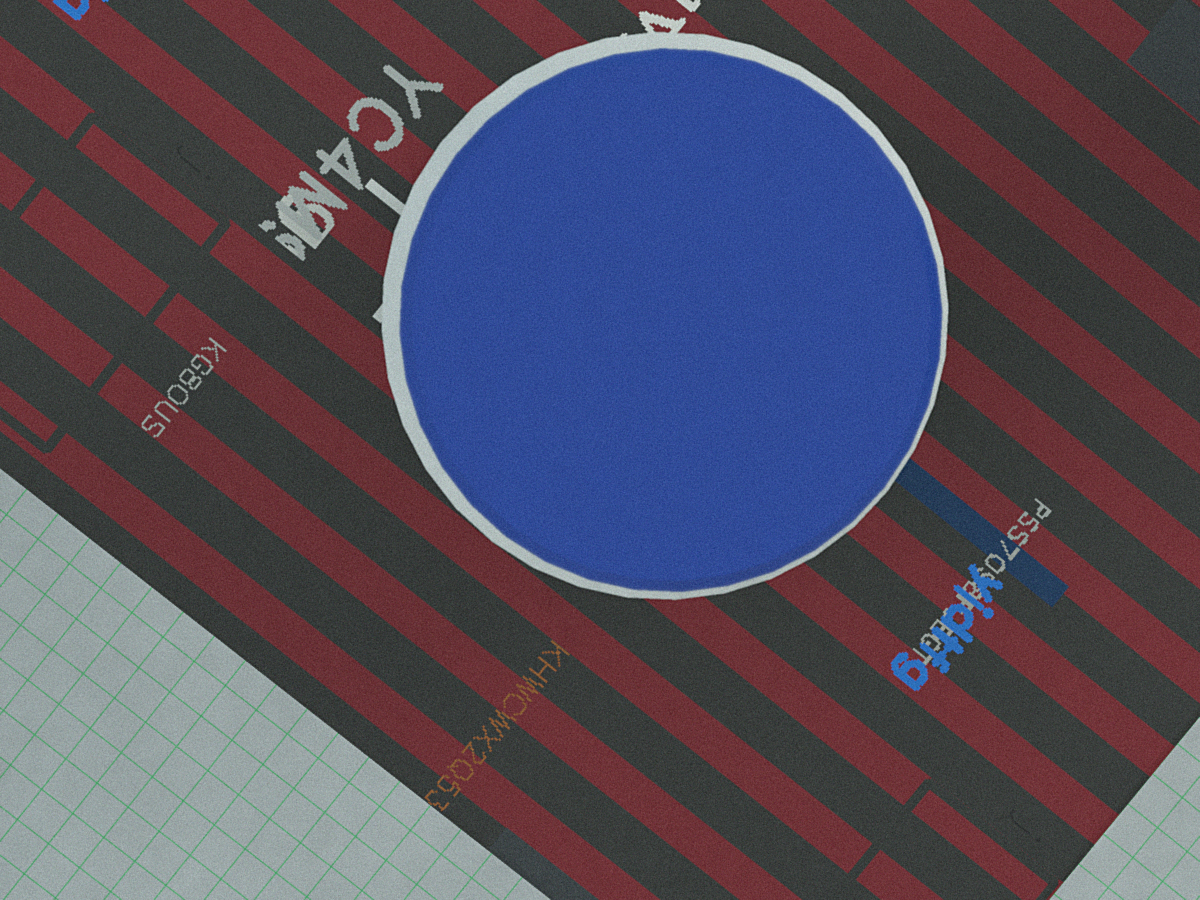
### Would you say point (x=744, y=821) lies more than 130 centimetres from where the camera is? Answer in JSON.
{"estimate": false}

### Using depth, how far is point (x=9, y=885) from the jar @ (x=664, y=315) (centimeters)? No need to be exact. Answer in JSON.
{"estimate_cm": 87}

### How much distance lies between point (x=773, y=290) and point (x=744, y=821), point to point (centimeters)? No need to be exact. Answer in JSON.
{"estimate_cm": 18}

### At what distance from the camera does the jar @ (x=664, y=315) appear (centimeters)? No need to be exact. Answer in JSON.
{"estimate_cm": 41}

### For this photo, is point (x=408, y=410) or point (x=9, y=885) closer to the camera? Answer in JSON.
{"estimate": "point (x=408, y=410)"}

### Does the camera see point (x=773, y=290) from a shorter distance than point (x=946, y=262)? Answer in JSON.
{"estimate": true}

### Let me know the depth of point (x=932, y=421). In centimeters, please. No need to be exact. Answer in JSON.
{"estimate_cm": 55}

